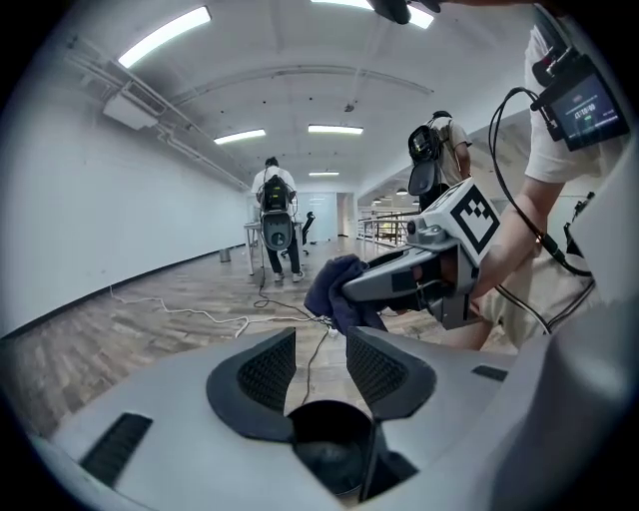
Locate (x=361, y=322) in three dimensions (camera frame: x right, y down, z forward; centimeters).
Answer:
(4.5, 7.4, 15.2)

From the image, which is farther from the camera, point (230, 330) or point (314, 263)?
point (314, 263)

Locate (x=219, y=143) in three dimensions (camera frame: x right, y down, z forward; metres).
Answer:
(-2.392, -2.647, 2.674)

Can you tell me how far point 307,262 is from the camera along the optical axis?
9.262 ft

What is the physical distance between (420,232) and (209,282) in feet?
7.939

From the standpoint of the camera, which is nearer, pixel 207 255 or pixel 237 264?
pixel 237 264

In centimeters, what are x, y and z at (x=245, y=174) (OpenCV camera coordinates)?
(-291.9, -314.1, 508.6)

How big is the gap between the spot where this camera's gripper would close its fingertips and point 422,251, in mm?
117

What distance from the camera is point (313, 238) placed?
17.809 ft

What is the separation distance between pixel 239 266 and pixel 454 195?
3.078m

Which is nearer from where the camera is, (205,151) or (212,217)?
(205,151)

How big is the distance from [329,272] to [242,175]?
6376mm

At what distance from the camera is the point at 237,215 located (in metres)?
5.269

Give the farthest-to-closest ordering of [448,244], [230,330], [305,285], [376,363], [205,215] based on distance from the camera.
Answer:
[205,215]
[305,285]
[230,330]
[448,244]
[376,363]

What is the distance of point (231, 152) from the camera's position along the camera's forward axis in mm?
3649

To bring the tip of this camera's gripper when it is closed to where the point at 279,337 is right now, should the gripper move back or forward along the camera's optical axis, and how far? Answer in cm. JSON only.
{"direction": "back", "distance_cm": 3.0}

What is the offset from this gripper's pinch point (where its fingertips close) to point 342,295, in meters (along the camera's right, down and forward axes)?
(0.016, -0.009, 0.049)

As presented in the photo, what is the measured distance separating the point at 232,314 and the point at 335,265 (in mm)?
1300

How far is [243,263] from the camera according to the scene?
289.5 cm

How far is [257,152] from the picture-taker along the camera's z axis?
12.820ft

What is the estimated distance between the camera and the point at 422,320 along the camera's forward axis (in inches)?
35.64

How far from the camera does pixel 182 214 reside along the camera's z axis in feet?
9.544

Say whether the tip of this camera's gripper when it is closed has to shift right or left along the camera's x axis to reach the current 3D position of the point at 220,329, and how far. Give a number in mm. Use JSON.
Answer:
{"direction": "left", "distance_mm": 724}

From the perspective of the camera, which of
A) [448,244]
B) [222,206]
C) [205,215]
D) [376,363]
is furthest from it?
[222,206]

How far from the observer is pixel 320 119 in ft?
9.116

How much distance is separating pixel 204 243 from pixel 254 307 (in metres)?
3.894

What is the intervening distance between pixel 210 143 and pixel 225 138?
2.762 feet
